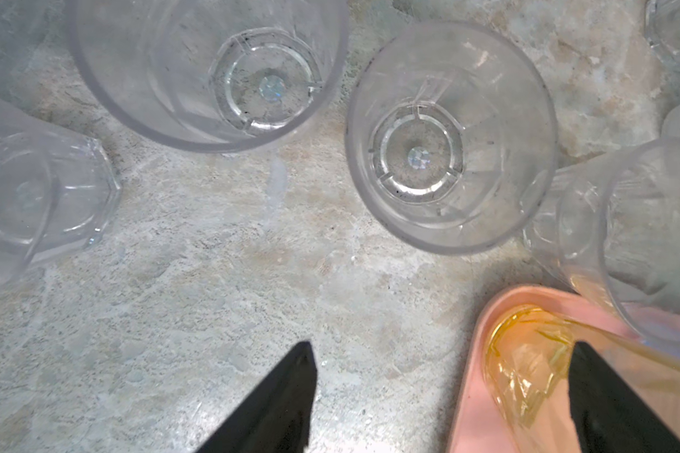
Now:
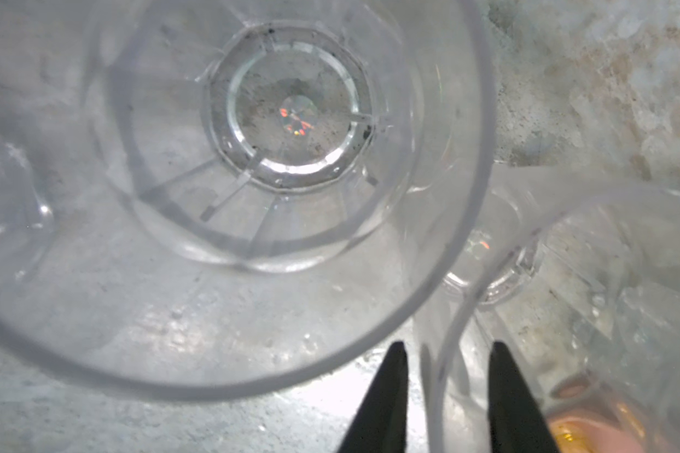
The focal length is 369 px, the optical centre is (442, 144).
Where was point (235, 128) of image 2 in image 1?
[233, 106]
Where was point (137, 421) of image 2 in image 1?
[187, 327]
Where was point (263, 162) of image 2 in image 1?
[254, 124]
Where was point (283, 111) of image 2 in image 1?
[262, 88]
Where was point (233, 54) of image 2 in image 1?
[224, 58]
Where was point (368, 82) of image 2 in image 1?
[317, 61]
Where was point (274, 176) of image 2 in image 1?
[263, 132]
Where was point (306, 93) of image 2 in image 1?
[276, 74]
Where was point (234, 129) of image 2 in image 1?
[232, 107]
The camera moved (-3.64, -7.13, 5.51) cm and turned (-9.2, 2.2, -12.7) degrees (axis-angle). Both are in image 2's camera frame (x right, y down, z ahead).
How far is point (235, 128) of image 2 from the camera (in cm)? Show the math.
Match in image 1: (233, 106)
Lens distortion: small
Corrected for the turn = (233, 106) rotated by (9.2, -2.2, 12.7) degrees = (226, -7)
Parallax in y = -7 - 128 = -135 px
Pixels from centre = -7 - 144 = -151 px
Depth = (focal length * move down - pixels from centre * move ahead) / parallax = (369 * (-7.13) - (-151) * 5.51) / (-135) = (-2630.97 - (-832.01)) / (-135) = -1798.96 / (-135) = 13.3 cm
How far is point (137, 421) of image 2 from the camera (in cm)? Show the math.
Match in image 1: (187, 327)
Lens distortion: small, but non-square pixels can throw off triangulation
Depth ≈ 13.7 cm
